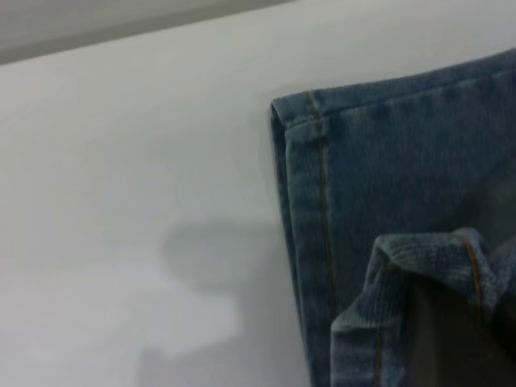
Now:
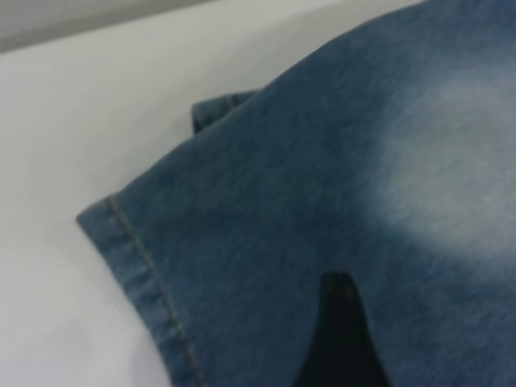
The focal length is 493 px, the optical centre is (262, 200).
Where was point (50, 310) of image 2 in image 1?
[122, 314]
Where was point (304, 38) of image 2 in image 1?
[392, 32]
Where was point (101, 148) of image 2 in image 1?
[177, 144]
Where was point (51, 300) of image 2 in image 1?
[123, 302]
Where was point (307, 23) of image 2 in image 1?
[395, 16]
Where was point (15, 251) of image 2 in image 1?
[87, 250]
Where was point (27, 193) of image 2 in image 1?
[101, 188]
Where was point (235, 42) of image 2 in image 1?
[317, 35]
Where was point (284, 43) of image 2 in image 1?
[370, 37]
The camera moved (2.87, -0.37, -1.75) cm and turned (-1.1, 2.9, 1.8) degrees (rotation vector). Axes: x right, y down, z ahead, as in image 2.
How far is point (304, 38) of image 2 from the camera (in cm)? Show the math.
Same point in image 1: (392, 32)
Lens distortion: small
With the camera's turn undone = (392, 32) rotated by (1.1, -2.9, -1.8) degrees = (361, 20)
Shift in x = 361 - 304 = 57 px
Pixels from centre = 361 - 262 = 99 px
Depth = (focal length × move right - pixels from centre × move ahead) / shift = (493 × 2.87 - 99 × (-1.75)) / 57 = (1414.91 - (-173.25)) / 57 = 1588.16 / 57 = 27.9 cm
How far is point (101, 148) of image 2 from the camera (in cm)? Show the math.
Same point in image 1: (177, 144)
Lens distortion: small
With the camera's turn undone = (177, 144) rotated by (1.1, -2.9, -1.8) degrees = (149, 137)
Shift in x = 149 - 101 = 48 px
Pixels from centre = 149 - 262 = -113 px
Depth = (focal length × move right - pixels from centre × move ahead) / shift = (493 × 2.87 - (-113) × (-1.75)) / 48 = (1414.91 - 197.75) / 48 = 1217.16 / 48 = 25.4 cm
